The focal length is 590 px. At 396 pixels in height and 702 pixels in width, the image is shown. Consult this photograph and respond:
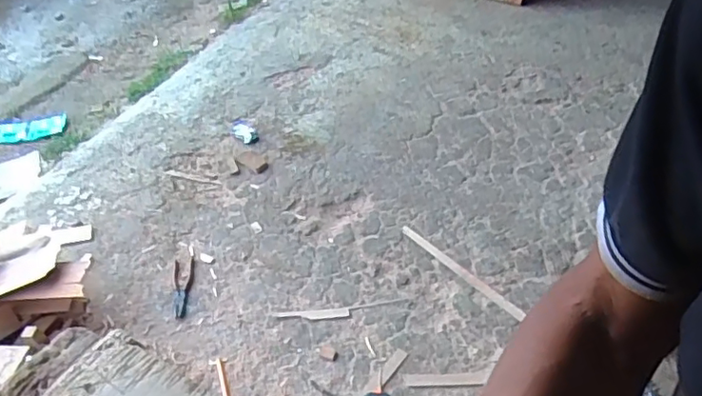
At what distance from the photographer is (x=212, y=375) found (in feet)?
4.452

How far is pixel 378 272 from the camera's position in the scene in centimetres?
156.4

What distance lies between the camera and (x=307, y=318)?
4.815 ft

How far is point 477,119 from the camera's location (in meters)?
1.971

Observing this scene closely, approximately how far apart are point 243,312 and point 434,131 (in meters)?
0.863

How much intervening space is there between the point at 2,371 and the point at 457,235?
1.150 metres

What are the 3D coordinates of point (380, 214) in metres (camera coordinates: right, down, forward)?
(0.083, 0.048, 1.685)

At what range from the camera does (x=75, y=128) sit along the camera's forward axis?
6.893 ft

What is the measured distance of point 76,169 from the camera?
6.021 ft

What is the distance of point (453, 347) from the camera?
1409mm

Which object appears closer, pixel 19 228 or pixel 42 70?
pixel 19 228

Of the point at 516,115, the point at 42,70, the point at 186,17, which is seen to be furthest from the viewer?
the point at 186,17

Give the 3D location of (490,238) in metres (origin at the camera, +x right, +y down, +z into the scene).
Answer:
(0.383, 0.111, 1.612)

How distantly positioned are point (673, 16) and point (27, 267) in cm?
145.0

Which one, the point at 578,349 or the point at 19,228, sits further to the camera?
the point at 19,228

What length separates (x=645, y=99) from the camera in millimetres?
316

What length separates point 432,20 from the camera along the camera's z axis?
2.375 metres

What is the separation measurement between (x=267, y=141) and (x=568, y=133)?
0.977 metres

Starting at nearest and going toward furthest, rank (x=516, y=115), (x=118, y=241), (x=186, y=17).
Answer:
(x=118, y=241) < (x=516, y=115) < (x=186, y=17)

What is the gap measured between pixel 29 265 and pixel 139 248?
11.95 inches

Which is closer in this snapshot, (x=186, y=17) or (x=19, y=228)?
(x=19, y=228)

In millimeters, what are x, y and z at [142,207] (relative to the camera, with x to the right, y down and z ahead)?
(-612, 27, 1721)

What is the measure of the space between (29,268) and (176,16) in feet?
5.003
